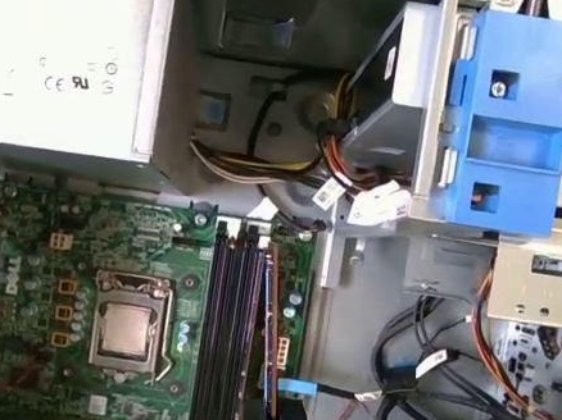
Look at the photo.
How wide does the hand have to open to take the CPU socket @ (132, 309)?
I'd estimate 5.0 cm.
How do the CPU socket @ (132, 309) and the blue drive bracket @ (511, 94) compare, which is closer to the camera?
The nearer one is the blue drive bracket.
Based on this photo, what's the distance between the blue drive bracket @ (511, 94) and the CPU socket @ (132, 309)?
About 25.1 cm.
